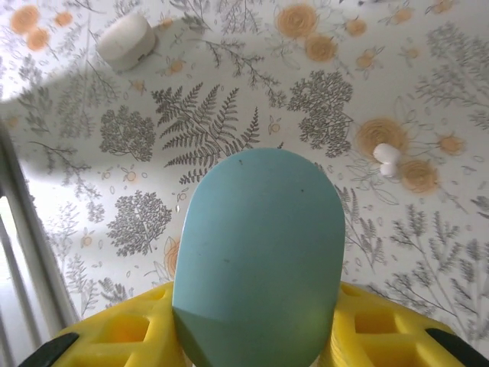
depth order the pale blue case at (260, 244) vs the white case at (126, 37) - farther	The white case.
the white case at (126, 37) grasp width	6 cm.
the white case at (126, 37) distance from the pale blue case at (260, 244)	30 cm.
the floral table at (251, 92) distance to camera	29 cm.
